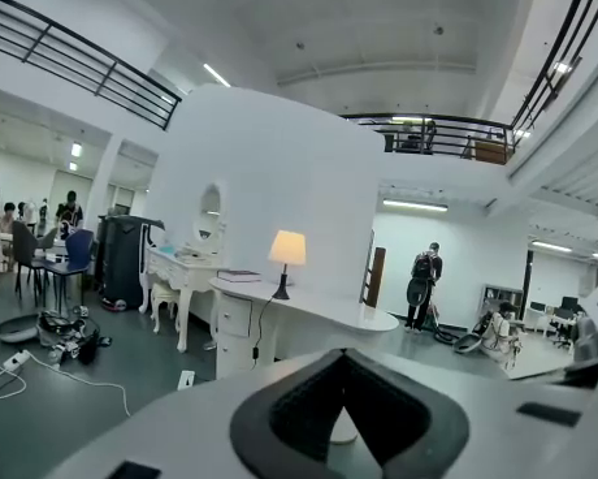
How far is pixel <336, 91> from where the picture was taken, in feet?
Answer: That's 16.7 feet.
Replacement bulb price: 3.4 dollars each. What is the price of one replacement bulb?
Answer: 3.4 dollars
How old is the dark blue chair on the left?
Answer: The photo can't show how old the chair is, so I can't tell.
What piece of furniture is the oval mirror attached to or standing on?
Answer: The oval mirror is on the ornate white dressing table.
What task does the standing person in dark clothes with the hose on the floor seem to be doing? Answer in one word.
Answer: Vacuuming
